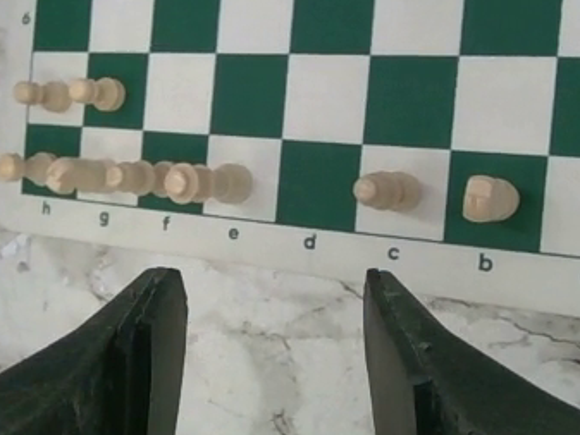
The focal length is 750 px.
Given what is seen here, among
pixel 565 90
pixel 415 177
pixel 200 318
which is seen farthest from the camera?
pixel 200 318

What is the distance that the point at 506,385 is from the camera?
0.09m

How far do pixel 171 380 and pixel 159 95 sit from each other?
9.40 inches

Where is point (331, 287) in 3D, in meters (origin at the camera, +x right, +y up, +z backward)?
(0.018, -0.030, -0.319)

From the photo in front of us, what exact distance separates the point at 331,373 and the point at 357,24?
0.15 m

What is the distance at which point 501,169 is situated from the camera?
0.933 ft

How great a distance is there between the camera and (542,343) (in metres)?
0.28

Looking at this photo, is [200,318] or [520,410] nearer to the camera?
[520,410]

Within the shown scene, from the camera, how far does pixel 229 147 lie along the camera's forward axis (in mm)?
336

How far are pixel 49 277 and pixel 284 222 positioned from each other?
0.14 metres

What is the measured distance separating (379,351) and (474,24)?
19.9 cm

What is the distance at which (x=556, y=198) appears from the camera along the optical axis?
0.28 meters

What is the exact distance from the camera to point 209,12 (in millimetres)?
338

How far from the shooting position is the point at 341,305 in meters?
0.32

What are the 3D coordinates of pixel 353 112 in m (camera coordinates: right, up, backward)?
(0.027, 0.044, -0.310)

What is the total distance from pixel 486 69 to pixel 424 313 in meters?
0.20

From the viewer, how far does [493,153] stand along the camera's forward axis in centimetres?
28.6

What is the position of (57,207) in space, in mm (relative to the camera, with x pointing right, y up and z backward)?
(-118, 5, -381)

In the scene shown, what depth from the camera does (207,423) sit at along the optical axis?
0.35 meters

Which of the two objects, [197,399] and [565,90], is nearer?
[565,90]

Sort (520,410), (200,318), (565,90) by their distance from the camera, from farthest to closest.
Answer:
(200,318) > (565,90) > (520,410)

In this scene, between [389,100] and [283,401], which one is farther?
[283,401]

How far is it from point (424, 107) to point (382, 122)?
18mm
